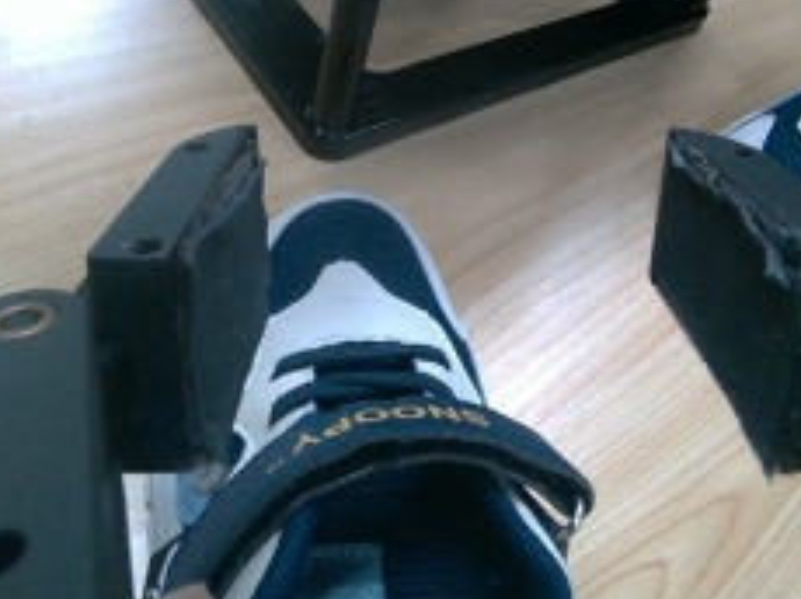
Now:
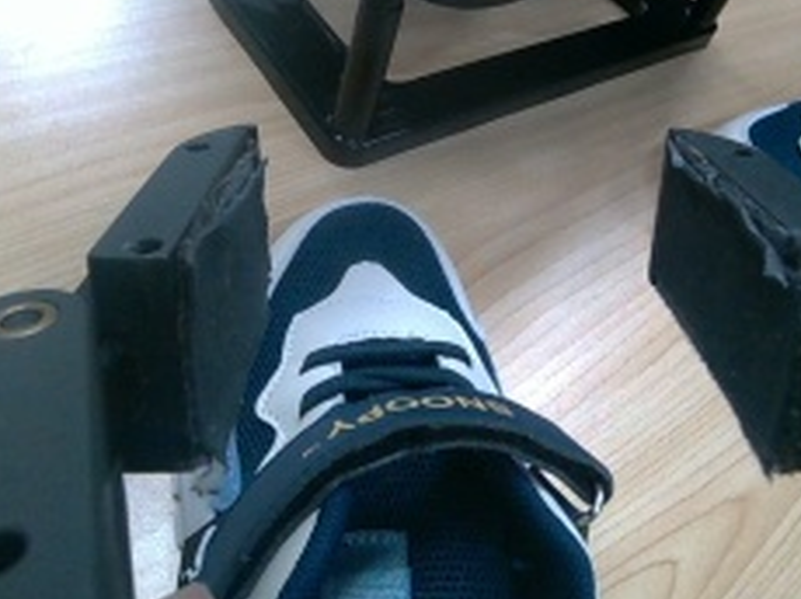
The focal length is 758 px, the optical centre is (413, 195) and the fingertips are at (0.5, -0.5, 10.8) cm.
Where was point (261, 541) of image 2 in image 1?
[221, 563]
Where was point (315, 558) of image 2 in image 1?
[276, 582]
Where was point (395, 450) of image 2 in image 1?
[362, 466]
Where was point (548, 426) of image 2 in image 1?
[527, 434]
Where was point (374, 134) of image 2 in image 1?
[354, 126]
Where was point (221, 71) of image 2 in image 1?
[197, 63]
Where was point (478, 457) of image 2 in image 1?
[452, 470]
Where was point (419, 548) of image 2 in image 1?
[394, 562]
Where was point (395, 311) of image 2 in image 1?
[372, 312]
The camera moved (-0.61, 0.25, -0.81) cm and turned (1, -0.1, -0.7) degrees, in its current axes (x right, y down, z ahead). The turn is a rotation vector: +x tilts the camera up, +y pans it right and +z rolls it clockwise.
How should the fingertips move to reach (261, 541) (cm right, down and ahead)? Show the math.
In image 1: (221, 563)
Lens distortion: small
Without the rotation = (221, 563) rotated by (-1, 0.1, 0.7) degrees = (216, 577)
Shift in x = 216 - 261 = -45 px
Pixels from centre = 216 - 413 = -197 px
Depth = (focal length * move right - pixels from centre * move ahead) / shift = (758 * (-0.61) - (-197) * (-0.81)) / (-45) = (-462.38 - 159.57) / (-45) = -621.95 / (-45) = 13.8 cm
Right of the camera = (x - centre x) * depth / focal length = (261 - 413) * 13.8 / 758 = -2.8 cm
Down from the camera = (y - centre y) * depth / focal length = (541 - 195) * 13.8 / 758 = 6.3 cm
From the fingertips = (right, down, depth) - fingertips = (-2.8, 6.3, 13.8) - (0.5, -0.5, 10.8) = (-3.3, 6.8, 3.0) cm
Between the fingers? no
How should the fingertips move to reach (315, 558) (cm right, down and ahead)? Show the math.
In image 1: (276, 582)
Lens distortion: small
Without the rotation = (276, 582) rotated by (-1, 0.1, 0.7) degrees = (271, 597)
Shift in x = 271 - 315 = -44 px
Pixels from centre = 271 - 413 = -142 px
Depth = (focal length * move right - pixels from centre * move ahead) / shift = (758 * (-0.61) - (-142) * (-0.81)) / (-44) = (-462.38 - 115.02) / (-44) = -577.4 / (-44) = 13.1 cm
Right of the camera = (x - centre x) * depth / focal length = (315 - 413) * 13.1 / 758 = -1.7 cm
Down from the camera = (y - centre y) * depth / focal length = (558 - 195) * 13.1 / 758 = 6.3 cm
From the fingertips = (right, down, depth) - fingertips = (-1.7, 6.3, 13.1) - (0.5, -0.5, 10.8) = (-2.2, 6.8, 2.3) cm
Between the fingers? no
